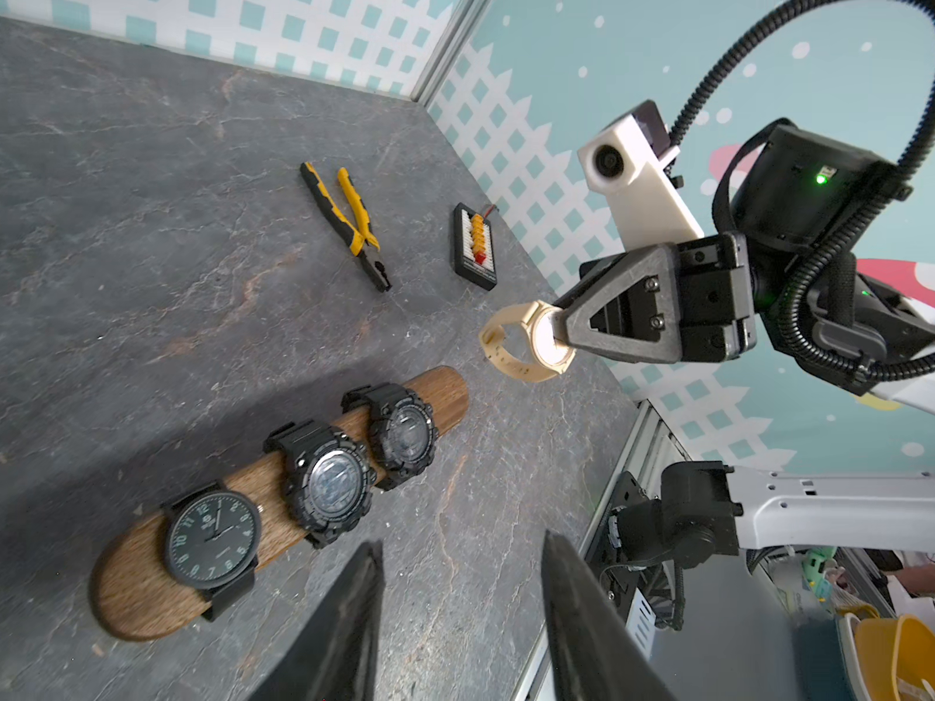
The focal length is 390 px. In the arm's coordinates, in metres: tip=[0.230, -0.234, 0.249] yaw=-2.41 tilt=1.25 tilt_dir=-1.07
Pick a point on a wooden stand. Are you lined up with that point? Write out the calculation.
Wooden stand: pixel (142, 604)
Spot straight below the gripper: (246, 647)
Error right in the image ≈ -0.061 m
Error up in the image ≈ 0.007 m
Image right, in the arm's axes = (cos(yaw), sin(yaw)) = (cos(-2.41), sin(-2.41)) = (-0.744, -0.668)
Image up, in the arm's axes = (-sin(yaw), cos(yaw)) = (0.668, -0.744)
Move = error right × image right + error up × image up = -0.061 × (-0.744, -0.668) + 0.007 × (0.668, -0.744) = (0.050, 0.036) m
New position = tip + move = (0.230, -0.234) + (0.050, 0.036) = (0.280, -0.198) m
Distance to move = √(0.050² + 0.036²) = 0.062 m
Lined up (within 0.02 m)? 0.062 ≥ 0.02, so no
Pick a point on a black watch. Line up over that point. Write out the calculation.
Black watch: pixel (404, 434)
Spot straight below the gripper: (246, 647)
Error right in the image ≈ 0.047 m
Error up in the image ≈ 0.108 m
Image right, in the arm's axes = (cos(yaw), sin(yaw)) = (cos(-2.41), sin(-2.41)) = (-0.744, -0.668)
Image up, in the arm's axes = (-sin(yaw), cos(yaw)) = (0.668, -0.744)
Move = error right × image right + error up × image up = 0.047 × (-0.744, -0.668) + 0.108 × (0.668, -0.744) = (0.037, -0.112) m
New position = tip + move = (0.230, -0.234) + (0.037, -0.112) = (0.267, -0.346) m
Distance to move = √(0.037² + (-0.112)²) = 0.118 m
Lined up before the move (within 0.02 m)? 0.118 ≥ 0.02, so no
